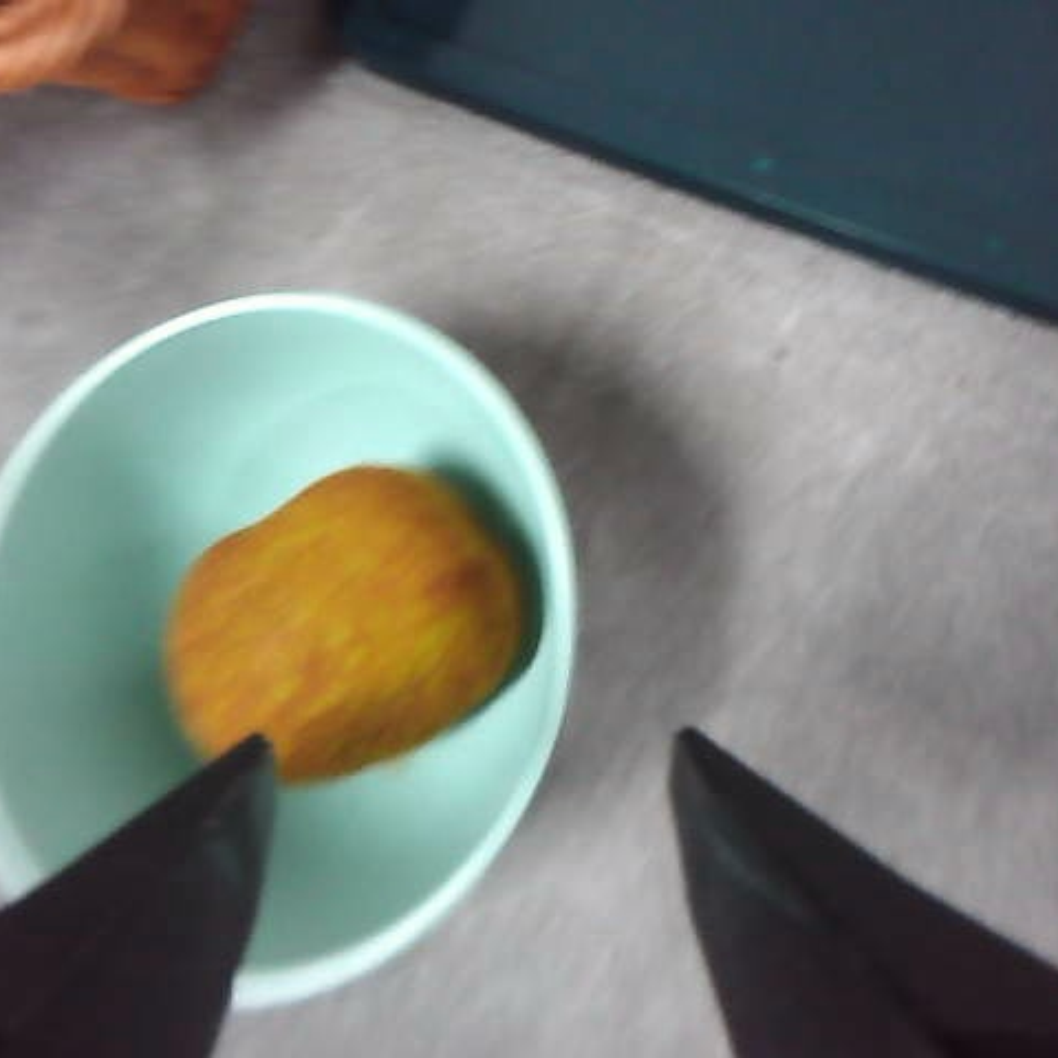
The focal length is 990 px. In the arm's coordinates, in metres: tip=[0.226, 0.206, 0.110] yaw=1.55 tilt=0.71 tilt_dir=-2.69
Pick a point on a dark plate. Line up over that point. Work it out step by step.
Dark plate: pixel (847, 133)
Going straight down, the gripper lands at: (547, 767)
Offset right in the image ≈ 0.052 m
Offset up in the image ≈ 0.130 m
Image right, in the arm's axes = (cos(yaw), sin(yaw)) = (cos(1.55), sin(1.55)) = (0.021, 1.000)
Image up, in the arm's axes = (-sin(yaw), cos(yaw)) = (-1.000, 0.021)
Move = offset right * image right + offset up * image up = 0.052 * (0.021, 1.000) + 0.130 * (-1.000, 0.021) = (-0.129, 0.055) m
Goal = tip + move = (0.226, 0.206) + (-0.129, 0.055) = (0.097, 0.261) m
Length of the move = sqrt((-0.129)^2 + 0.055^2) = 0.140 m
Lined up already (within 0.02 m)? 0.140 >= 0.02, so no
